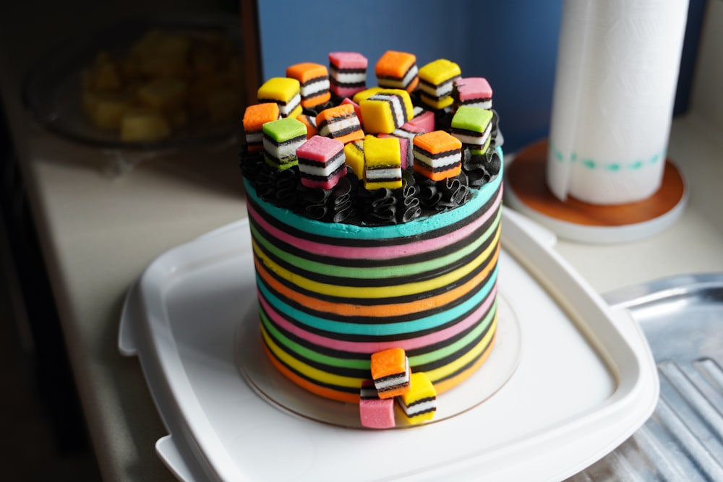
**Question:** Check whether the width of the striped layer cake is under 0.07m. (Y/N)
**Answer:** N

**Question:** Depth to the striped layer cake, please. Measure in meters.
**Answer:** Maybe 0.841m.

